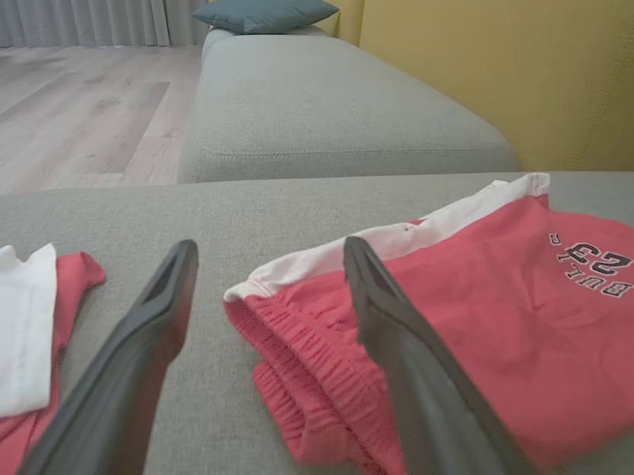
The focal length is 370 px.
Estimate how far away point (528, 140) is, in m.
0.635
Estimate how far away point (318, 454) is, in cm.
14.3
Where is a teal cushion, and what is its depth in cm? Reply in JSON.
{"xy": [264, 10], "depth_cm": 150.3}
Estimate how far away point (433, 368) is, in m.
0.064
